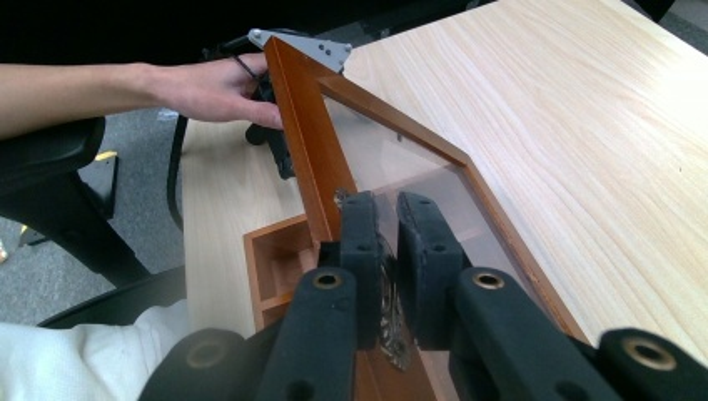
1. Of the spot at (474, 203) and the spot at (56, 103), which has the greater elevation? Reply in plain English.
The spot at (56, 103) is higher.
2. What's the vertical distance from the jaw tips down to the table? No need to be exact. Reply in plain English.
The drop is 21 cm.
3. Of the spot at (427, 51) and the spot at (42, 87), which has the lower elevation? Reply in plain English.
The spot at (427, 51) is lower.
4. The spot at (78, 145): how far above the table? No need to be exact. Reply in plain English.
It's 9 cm up.
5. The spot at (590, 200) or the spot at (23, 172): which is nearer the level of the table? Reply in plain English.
The spot at (590, 200) is lower.
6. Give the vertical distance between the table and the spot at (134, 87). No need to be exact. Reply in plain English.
Its height is 13 cm.
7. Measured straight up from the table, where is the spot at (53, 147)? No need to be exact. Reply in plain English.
Its height is 10 cm.
